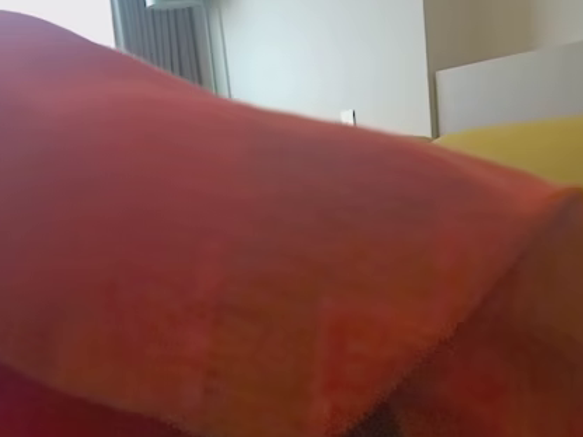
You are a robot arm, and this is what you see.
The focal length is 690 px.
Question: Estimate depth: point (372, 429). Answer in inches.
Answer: 3 in

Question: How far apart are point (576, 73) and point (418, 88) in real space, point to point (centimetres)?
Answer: 71 cm

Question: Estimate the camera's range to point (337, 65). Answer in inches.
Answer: 119 in

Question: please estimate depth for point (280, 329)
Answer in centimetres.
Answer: 8 cm

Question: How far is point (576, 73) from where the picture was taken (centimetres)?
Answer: 199 cm

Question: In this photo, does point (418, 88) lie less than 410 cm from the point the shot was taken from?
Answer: Yep

